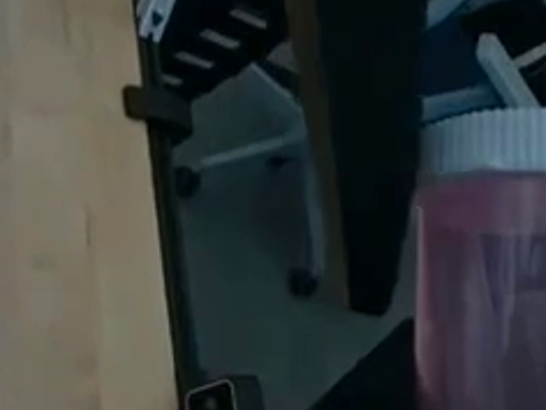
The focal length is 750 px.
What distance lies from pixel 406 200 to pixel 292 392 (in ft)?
5.92

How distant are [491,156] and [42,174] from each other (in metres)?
0.48

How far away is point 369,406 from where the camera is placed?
7.5cm

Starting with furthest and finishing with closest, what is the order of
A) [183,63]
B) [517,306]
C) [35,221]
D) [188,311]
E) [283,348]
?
[283,348] > [183,63] > [188,311] > [35,221] > [517,306]

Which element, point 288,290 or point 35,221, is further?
point 288,290

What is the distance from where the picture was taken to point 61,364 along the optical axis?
0.48 m

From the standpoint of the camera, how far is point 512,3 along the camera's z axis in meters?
1.86

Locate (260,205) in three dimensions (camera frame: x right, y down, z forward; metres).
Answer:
(-0.023, 0.001, 1.996)

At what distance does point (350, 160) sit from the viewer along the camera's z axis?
2.89 inches

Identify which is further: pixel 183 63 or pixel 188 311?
pixel 183 63

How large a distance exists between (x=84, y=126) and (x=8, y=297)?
0.14 m

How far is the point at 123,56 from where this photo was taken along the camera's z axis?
623 mm

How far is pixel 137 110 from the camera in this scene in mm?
604

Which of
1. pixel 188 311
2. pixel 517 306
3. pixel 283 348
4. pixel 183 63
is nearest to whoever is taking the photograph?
pixel 517 306

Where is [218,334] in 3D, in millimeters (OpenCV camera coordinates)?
(-113, 290, 1733)

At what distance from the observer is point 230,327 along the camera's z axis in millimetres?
1760

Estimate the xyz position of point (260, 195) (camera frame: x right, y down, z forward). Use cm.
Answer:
(-2.4, -2.3, 200.8)

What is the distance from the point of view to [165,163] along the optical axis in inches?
23.88

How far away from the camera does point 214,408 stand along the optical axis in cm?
50.1

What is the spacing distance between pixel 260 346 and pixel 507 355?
69.58 inches

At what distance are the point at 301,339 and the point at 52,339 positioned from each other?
1.46 m

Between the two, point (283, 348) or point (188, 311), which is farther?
point (283, 348)

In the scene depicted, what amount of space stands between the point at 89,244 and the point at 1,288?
0.223 feet
